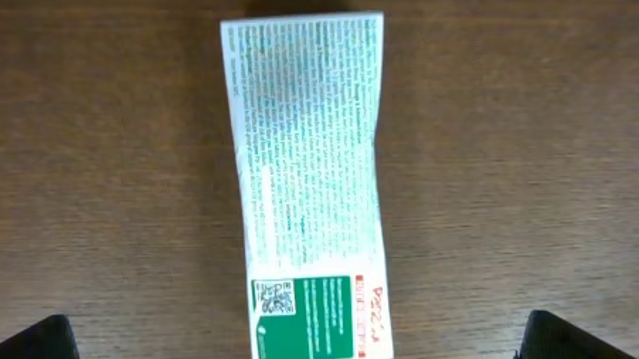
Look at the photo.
I wonder if the point at column 573, row 222 is further away from the camera than the point at column 320, row 295. yes
I wonder if the point at column 323, row 19 is further away from the camera than the point at column 343, row 0. no
I wonder if the point at column 401, row 112 is further away from the camera than the point at column 295, row 236. yes
please estimate depth for the point at column 88, row 172
I need it in meters. 0.180 meters
